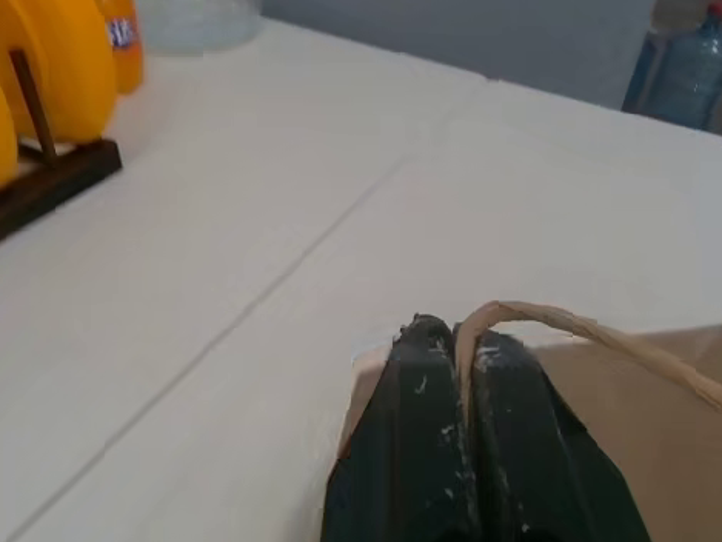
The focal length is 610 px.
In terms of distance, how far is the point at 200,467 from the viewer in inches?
10.69

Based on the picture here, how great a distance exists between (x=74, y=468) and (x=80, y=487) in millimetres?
10

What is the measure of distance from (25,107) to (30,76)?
0.04m

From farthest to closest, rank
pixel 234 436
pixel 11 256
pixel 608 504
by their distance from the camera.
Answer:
pixel 11 256, pixel 234 436, pixel 608 504

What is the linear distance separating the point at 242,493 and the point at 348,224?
8.24 inches

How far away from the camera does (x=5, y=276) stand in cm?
37.1

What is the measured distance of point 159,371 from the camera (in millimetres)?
313

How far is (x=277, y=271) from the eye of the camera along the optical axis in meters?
0.38

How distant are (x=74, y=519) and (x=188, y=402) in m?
0.07

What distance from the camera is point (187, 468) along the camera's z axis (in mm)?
271

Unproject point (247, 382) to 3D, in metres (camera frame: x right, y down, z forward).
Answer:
(-0.056, 0.056, 0.309)

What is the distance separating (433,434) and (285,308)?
0.29 metres

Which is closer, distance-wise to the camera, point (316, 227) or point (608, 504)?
point (608, 504)

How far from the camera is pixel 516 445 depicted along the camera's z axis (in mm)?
63

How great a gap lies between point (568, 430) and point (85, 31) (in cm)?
37.5

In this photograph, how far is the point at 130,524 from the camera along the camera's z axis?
0.820 ft

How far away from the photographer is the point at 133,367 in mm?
316

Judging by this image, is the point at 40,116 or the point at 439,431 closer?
the point at 439,431

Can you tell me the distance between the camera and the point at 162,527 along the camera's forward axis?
24.9cm

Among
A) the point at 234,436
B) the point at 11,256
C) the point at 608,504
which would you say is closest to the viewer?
the point at 608,504

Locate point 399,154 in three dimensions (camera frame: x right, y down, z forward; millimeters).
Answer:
(33, -96, 508)

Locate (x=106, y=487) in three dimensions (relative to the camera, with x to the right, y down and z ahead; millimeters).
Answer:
(-107, 92, 263)

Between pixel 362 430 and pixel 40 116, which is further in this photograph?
pixel 40 116
